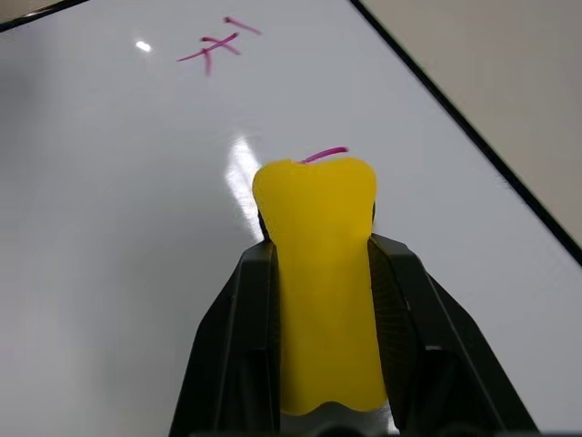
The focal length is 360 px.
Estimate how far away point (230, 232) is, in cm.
12.5
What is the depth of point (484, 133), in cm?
14.3
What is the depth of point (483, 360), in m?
0.061
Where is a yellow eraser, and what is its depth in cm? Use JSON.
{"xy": [320, 274], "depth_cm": 9.0}
